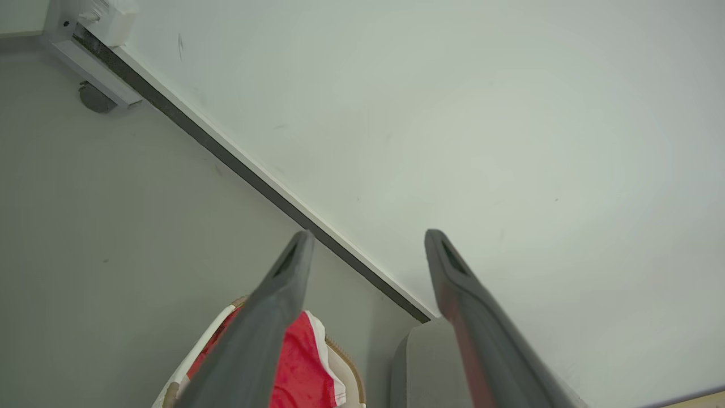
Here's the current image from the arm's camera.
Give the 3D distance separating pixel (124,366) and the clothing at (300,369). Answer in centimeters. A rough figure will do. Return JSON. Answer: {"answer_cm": 25}
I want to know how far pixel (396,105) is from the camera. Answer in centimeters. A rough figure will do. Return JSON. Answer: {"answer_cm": 62}
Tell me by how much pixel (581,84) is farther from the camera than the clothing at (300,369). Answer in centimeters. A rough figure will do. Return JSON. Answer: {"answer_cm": 11}
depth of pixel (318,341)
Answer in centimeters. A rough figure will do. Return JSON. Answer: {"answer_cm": 44}
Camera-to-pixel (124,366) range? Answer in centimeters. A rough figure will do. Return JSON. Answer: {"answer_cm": 38}
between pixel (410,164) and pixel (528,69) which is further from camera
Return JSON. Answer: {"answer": "pixel (410,164)"}
